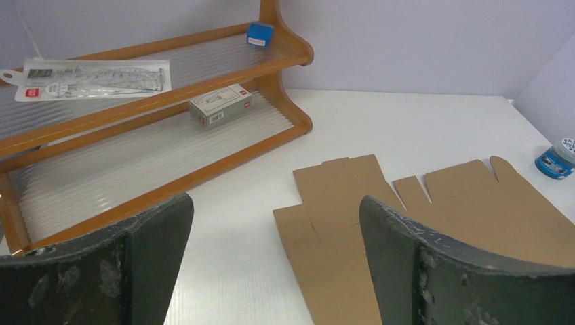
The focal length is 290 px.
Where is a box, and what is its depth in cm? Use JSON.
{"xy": [216, 106], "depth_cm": 54.5}
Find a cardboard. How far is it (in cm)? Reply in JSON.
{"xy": [487, 209], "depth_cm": 54.9}
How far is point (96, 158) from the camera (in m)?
0.48
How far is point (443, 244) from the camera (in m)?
0.08
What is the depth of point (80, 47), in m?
0.54
